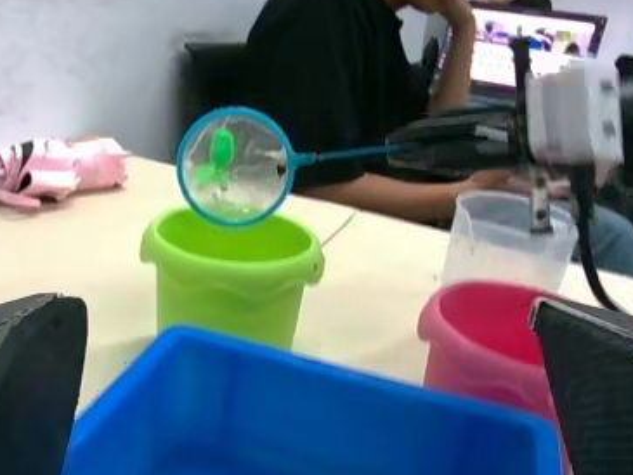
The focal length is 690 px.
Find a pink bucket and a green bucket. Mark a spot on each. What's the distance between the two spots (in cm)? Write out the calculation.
Pink bucket: pixel (495, 314), depth: about 36.1 cm
Green bucket: pixel (233, 281), depth: about 38.0 cm
Gap across the image: about 14.1 cm
Depth gap = 38.0 - 36.1 = 1.9 cm
Distance = sqrt(gap across the image^2 + depth gap^2) = sqrt(14.1^2 + 1.9^2) = 14.2 cm
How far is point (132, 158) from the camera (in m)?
0.854
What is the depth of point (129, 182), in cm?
78.7
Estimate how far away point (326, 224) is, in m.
0.750
